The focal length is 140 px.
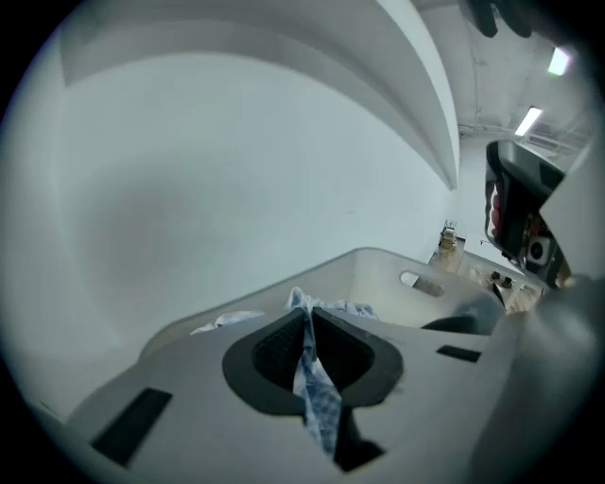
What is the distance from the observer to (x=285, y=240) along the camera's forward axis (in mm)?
279

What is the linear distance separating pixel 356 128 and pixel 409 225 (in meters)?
0.656

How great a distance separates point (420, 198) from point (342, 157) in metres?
0.743

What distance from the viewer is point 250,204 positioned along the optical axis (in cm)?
21.8

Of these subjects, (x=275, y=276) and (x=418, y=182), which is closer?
(x=275, y=276)

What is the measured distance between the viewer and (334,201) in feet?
1.055

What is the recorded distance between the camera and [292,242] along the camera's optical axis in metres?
0.290

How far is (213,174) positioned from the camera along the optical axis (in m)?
0.172

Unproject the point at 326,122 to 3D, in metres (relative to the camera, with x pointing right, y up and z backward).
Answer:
(0.047, 0.247, -0.244)

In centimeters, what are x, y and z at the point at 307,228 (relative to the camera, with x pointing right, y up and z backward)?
(0.8, 2.7, -30.1)

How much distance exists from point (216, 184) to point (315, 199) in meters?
0.187

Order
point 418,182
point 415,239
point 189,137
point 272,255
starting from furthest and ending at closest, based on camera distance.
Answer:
1. point 415,239
2. point 418,182
3. point 272,255
4. point 189,137

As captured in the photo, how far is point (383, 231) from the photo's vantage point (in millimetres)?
511

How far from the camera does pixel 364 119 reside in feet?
0.976

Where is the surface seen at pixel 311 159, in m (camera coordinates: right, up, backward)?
(0.015, 0.159, -0.254)

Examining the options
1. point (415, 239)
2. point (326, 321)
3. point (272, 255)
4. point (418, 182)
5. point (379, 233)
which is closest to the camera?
point (326, 321)

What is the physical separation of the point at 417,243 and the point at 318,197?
1.054 m

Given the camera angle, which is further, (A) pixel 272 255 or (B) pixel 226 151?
(A) pixel 272 255

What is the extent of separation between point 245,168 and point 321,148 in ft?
0.528

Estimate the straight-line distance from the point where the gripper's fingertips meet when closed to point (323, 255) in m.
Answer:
0.252

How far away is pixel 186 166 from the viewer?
0.148m

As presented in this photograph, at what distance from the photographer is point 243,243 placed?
231 millimetres

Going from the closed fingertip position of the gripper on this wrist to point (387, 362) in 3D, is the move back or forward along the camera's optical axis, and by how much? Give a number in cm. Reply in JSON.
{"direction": "back", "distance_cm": 6.9}

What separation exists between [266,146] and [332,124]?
0.538ft

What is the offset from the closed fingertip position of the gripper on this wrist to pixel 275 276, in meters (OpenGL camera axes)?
(-0.068, -0.021, -0.183)

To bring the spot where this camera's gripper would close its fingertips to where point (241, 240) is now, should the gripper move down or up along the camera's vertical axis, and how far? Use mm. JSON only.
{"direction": "up", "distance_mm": 54}
